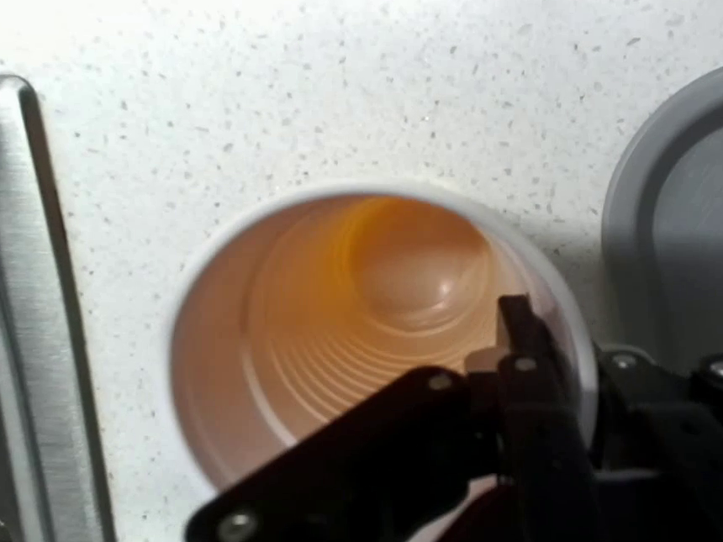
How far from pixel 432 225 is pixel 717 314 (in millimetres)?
113

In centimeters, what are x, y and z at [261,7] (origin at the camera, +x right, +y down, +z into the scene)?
(-3.7, -9.9, 23.4)

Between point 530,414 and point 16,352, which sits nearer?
point 530,414

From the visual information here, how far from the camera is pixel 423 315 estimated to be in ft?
0.790

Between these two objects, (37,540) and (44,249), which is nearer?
(44,249)

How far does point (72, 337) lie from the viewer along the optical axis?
28.2 centimetres

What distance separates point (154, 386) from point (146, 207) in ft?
0.260

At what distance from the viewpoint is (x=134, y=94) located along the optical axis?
0.252 metres

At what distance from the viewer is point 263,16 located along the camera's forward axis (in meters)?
0.235

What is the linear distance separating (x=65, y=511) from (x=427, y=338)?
0.195 m

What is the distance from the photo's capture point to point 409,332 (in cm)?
24.0

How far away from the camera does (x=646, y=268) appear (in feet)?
0.702

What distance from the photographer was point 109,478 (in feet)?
0.966

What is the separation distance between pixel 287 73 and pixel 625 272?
14.6 cm

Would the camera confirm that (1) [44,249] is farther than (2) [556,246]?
Yes

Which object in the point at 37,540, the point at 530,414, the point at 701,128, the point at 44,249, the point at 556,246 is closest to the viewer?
the point at 530,414

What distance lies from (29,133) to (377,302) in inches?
6.17

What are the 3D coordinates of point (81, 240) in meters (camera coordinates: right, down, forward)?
(-0.116, -0.013, 0.270)

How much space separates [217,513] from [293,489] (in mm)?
11

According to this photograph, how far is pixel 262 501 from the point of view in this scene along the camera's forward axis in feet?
0.304

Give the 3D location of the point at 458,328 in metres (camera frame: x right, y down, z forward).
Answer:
(0.038, 0.022, 0.236)

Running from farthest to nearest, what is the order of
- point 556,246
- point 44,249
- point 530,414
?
point 44,249 → point 556,246 → point 530,414

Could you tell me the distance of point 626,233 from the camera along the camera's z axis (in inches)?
8.18
